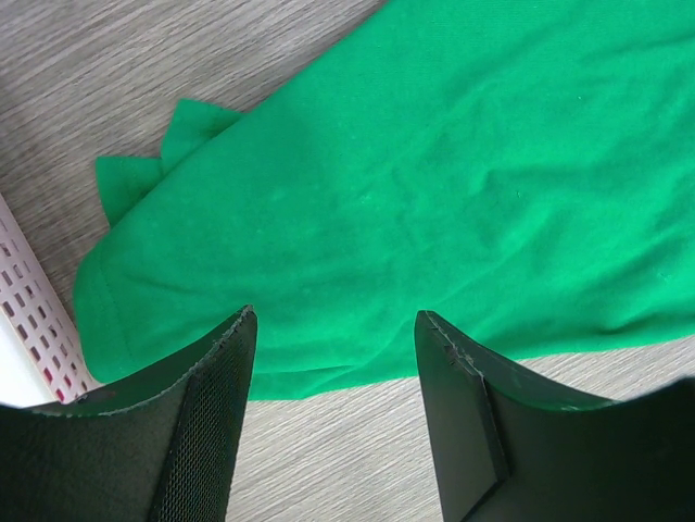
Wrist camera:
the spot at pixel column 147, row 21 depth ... 20 centimeters.
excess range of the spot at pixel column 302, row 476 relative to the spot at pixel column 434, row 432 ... 16 centimeters.
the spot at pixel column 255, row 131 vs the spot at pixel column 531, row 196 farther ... The spot at pixel column 531, row 196.
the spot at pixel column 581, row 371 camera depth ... 29 centimeters.
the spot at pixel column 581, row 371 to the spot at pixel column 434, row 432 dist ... 22 centimeters.
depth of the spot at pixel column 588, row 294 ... 25 centimeters.
